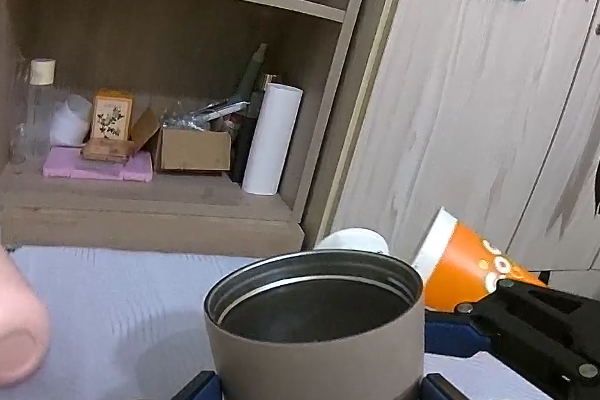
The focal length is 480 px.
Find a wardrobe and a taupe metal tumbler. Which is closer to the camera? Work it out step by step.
Wardrobe: pixel (535, 99), depth ≈ 68.8 cm
Taupe metal tumbler: pixel (316, 361), depth ≈ 12.2 cm
Compare the depths: 12.2 < 68.8
Closer to the camera: taupe metal tumbler
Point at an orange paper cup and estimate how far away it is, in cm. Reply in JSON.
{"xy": [471, 266], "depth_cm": 36.7}
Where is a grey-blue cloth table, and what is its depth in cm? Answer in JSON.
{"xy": [120, 310], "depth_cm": 29.9}
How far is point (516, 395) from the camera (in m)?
0.34
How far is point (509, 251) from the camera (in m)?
0.87
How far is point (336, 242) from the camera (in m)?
0.33
